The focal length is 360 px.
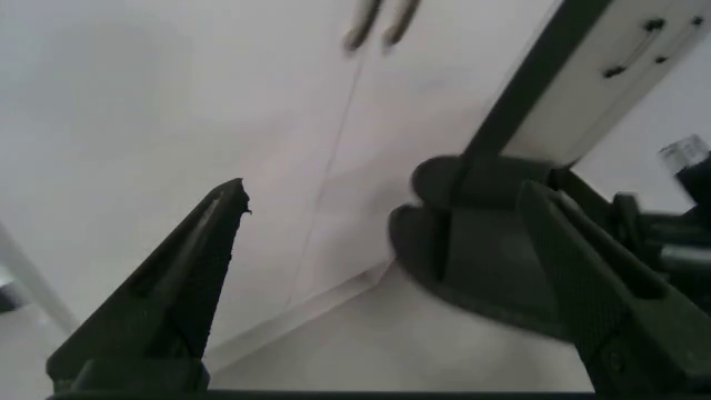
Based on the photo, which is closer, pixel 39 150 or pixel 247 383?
pixel 39 150

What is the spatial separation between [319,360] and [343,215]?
0.46 metres

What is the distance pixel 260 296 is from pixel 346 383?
17.99 inches

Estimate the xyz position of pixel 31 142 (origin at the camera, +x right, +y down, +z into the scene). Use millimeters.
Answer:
(-165, -32, 184)

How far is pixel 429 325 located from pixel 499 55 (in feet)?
2.17

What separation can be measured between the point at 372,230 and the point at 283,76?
0.30 meters

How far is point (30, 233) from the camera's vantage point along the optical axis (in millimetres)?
211

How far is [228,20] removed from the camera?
0.21 metres

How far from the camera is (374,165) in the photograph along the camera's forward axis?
1.367 feet

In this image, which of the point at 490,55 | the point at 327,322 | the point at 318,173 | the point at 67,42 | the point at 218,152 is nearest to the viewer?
the point at 67,42

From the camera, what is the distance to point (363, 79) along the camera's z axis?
1.050 feet

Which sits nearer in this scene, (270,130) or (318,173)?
(270,130)

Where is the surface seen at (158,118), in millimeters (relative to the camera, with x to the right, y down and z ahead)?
(-119, -53, 221)

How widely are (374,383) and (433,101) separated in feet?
2.12

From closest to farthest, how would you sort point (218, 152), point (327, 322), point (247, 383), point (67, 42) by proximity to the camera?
1. point (67, 42)
2. point (218, 152)
3. point (247, 383)
4. point (327, 322)

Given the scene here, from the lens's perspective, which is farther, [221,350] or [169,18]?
[221,350]

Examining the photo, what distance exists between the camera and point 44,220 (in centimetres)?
21.2

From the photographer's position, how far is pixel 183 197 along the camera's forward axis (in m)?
0.27

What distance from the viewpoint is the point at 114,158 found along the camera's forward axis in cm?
21.8

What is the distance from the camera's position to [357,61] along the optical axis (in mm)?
302

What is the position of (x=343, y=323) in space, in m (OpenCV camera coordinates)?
(-0.016, 0.247, 0.749)

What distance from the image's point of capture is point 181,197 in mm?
268

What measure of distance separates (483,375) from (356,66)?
33.11 inches
